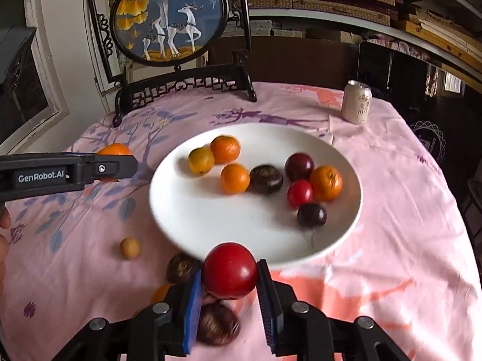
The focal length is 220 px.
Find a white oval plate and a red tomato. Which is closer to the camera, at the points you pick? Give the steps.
White oval plate: pixel (198, 217), depth ~ 25.0 cm
Red tomato: pixel (229, 271), depth ~ 10.8 cm
Depths: 10.8 < 25.0
Closer: red tomato
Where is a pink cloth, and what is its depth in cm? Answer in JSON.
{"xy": [405, 268], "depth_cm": 17.6}
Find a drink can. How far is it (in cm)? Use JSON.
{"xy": [356, 103], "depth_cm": 36.8}
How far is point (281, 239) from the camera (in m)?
0.220
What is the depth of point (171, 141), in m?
0.383
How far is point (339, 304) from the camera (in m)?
0.169
